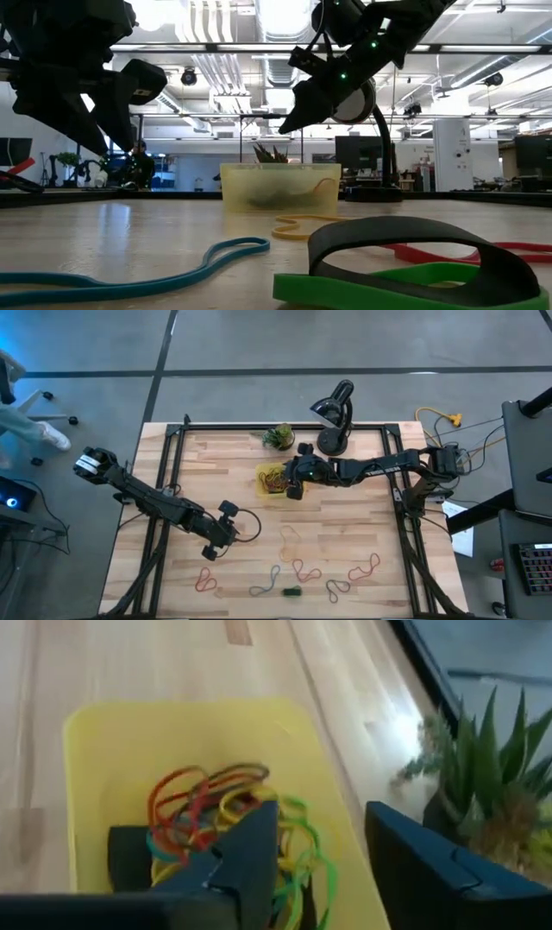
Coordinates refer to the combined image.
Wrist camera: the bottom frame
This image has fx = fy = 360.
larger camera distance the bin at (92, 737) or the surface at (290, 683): The surface at (290, 683)
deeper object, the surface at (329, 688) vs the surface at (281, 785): The surface at (329, 688)
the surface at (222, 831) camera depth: 200 mm
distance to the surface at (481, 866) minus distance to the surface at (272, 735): -162 mm
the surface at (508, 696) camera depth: 2078 mm
